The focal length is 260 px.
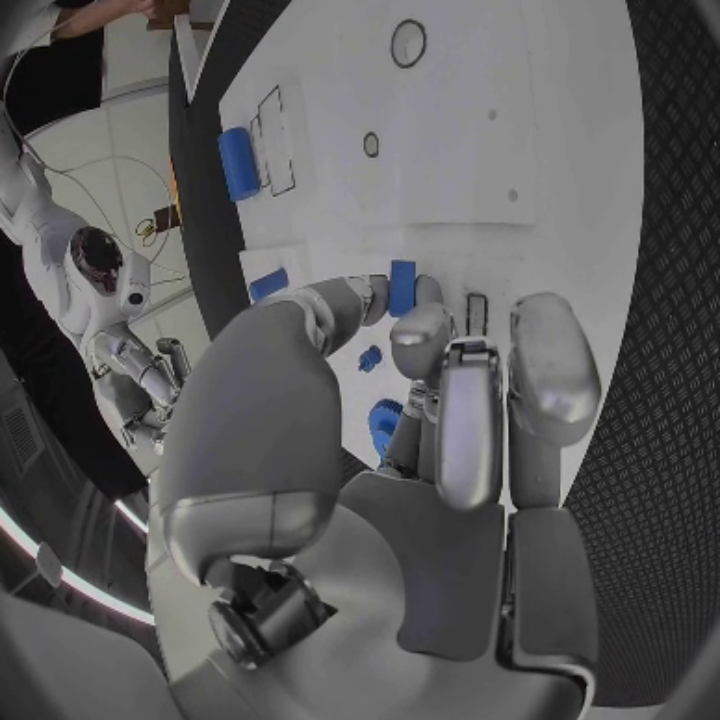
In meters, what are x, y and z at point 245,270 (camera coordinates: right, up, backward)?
(-0.148, 0.091, -0.300)

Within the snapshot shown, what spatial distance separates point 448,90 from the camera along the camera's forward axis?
0.082 m

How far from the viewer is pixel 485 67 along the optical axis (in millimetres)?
68

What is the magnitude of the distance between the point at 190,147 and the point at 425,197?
2.002ft

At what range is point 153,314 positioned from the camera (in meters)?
1.274

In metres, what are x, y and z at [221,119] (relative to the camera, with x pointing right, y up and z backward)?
(-0.181, 0.240, -0.236)

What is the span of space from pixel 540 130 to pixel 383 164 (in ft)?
0.269

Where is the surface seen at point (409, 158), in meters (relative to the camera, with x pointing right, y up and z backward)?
(0.024, 0.082, -0.110)

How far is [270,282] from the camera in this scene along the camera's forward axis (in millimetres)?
217

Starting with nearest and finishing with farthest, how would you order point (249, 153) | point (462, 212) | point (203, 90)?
point (462, 212), point (249, 153), point (203, 90)

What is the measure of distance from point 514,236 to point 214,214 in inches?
19.17

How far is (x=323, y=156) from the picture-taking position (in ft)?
0.504

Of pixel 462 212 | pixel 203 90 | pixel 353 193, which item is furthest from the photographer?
pixel 203 90

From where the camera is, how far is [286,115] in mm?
146

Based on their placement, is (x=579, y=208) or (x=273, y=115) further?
(x=273, y=115)

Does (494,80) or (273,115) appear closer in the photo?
(494,80)

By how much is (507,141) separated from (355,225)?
10.4 centimetres

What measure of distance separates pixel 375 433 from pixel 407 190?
14.9 centimetres

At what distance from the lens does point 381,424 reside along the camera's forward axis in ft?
0.666

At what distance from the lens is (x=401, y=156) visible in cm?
11.3

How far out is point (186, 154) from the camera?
463 mm

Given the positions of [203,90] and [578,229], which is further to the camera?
[203,90]

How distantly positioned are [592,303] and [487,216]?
0.058 meters
